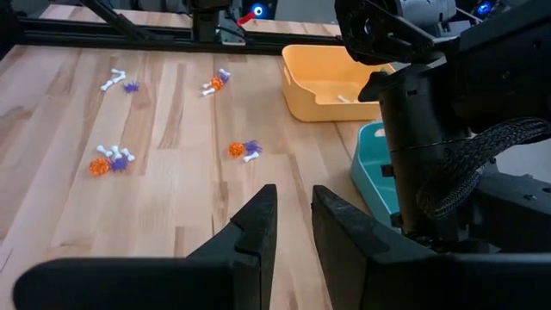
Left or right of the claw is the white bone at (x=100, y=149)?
Left!
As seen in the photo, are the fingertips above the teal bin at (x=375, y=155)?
No.
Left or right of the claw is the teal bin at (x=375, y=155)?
Right!
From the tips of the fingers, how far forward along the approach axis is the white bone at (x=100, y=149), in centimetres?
The white bone at (x=100, y=149) is 27.5 centimetres ahead.
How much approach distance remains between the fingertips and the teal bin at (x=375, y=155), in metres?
0.319 metres along the approach axis.
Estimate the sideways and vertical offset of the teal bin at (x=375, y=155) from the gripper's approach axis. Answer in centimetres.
Move the gripper 15.3 centimetres to the right and 10.2 centimetres down.
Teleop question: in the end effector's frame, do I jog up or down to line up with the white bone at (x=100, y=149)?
It's down.
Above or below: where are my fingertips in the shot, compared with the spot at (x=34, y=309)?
In the shot, the fingertips are above the spot at (x=34, y=309).
